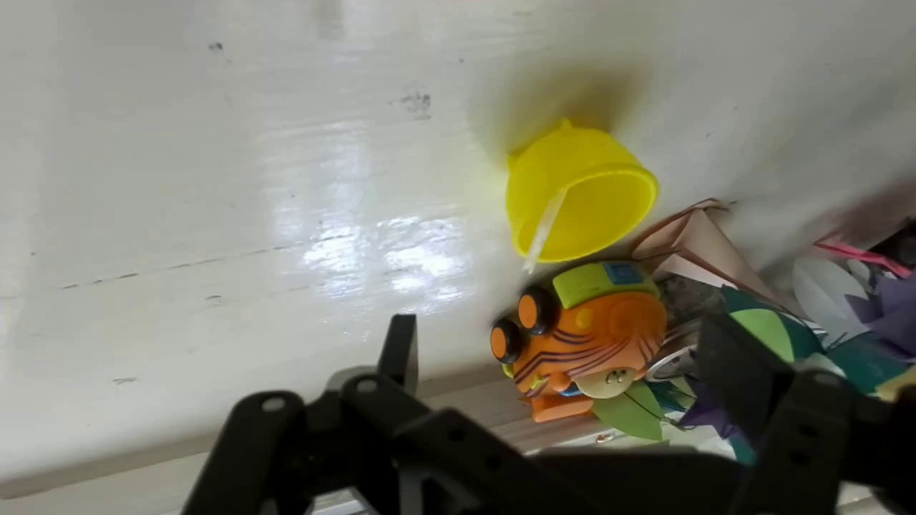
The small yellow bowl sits 18 centimeters from the camera.
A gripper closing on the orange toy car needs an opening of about 11 centimeters.
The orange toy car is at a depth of 30 centimeters.
